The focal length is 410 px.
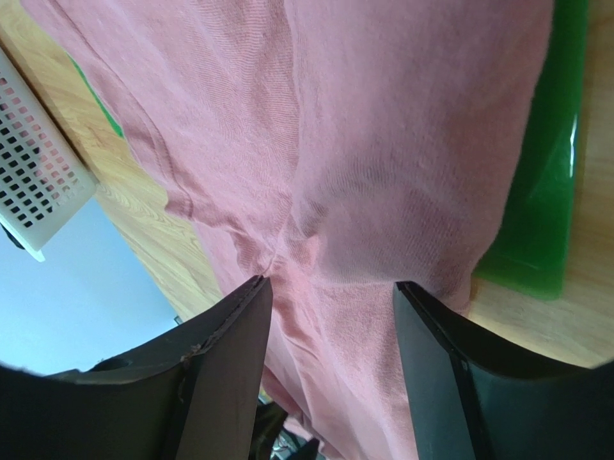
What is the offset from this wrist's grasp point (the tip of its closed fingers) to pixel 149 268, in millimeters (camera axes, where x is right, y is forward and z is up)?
(-274, 568, -48)

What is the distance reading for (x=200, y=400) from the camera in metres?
0.071

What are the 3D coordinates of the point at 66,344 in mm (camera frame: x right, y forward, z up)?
(-451, 801, -215)

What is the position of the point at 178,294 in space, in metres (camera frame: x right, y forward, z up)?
(-0.201, 0.663, -0.102)

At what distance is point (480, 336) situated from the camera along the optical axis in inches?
3.24

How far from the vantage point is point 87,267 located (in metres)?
0.782

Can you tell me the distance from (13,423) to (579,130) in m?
0.093

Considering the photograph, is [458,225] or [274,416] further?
[274,416]

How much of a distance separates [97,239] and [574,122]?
32.53 inches

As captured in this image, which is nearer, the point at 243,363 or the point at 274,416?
the point at 243,363

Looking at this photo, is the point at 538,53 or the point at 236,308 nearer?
the point at 538,53

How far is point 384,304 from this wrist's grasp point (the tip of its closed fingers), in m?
0.029

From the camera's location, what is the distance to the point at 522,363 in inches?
2.58

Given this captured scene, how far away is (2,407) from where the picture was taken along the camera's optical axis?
35mm

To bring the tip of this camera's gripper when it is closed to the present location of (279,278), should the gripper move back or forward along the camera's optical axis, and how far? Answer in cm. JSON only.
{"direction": "forward", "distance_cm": 6.6}

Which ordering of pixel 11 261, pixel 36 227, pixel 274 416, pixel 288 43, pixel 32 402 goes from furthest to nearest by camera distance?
pixel 11 261
pixel 36 227
pixel 274 416
pixel 288 43
pixel 32 402

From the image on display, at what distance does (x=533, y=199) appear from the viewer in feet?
0.302

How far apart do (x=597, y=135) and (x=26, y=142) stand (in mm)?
533

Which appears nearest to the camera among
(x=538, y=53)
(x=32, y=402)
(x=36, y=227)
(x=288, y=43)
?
(x=32, y=402)

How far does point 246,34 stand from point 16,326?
0.805 meters

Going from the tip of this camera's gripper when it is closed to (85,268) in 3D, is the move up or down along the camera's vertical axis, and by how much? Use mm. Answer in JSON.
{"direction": "down", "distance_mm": 53}

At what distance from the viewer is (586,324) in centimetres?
10.2

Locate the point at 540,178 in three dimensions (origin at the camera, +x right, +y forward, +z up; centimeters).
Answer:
(5.2, 8.8, 1.1)

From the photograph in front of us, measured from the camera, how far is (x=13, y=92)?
1.457 feet

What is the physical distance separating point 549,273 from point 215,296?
38.5 cm

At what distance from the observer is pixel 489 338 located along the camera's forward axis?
0.082 meters
